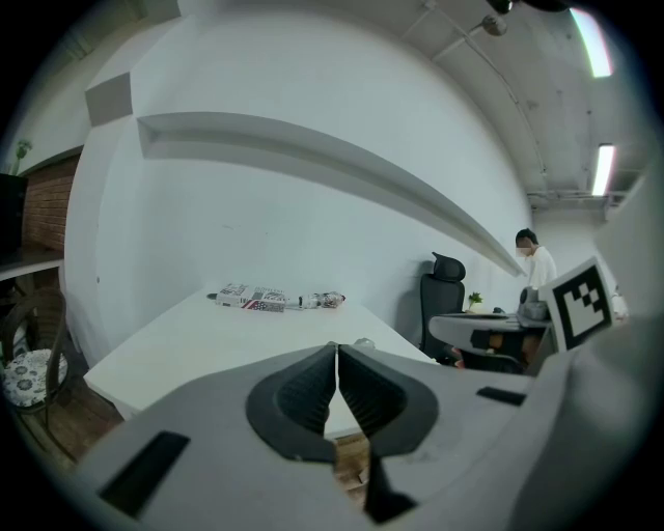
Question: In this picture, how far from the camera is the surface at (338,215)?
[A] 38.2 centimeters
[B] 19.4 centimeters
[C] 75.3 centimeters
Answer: [C] 75.3 centimeters

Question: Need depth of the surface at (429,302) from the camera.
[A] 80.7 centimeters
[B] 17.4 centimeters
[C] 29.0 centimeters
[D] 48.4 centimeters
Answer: [A] 80.7 centimeters

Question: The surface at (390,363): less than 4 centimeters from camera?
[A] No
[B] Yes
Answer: [A] No

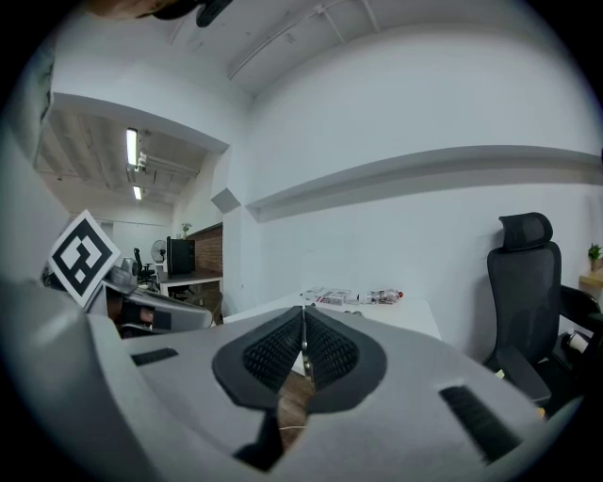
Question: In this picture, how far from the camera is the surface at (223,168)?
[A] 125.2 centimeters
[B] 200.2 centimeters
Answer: [A] 125.2 centimeters

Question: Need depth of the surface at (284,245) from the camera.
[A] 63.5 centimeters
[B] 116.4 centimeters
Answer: [B] 116.4 centimeters

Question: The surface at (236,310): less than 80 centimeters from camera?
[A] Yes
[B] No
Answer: [B] No

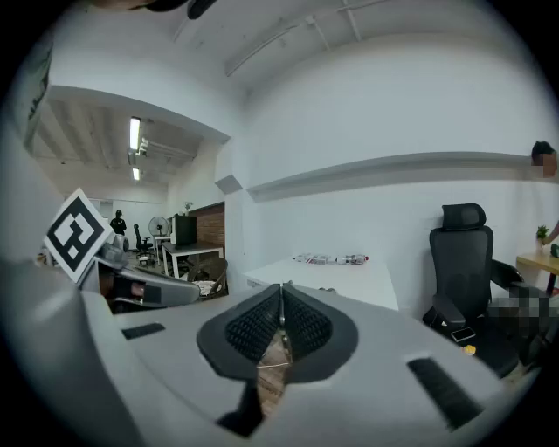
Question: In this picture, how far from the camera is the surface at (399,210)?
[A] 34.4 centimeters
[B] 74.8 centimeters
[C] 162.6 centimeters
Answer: [B] 74.8 centimeters

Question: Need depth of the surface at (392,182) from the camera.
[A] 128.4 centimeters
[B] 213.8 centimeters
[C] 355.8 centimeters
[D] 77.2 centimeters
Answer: [D] 77.2 centimeters

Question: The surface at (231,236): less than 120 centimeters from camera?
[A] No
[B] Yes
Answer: [A] No

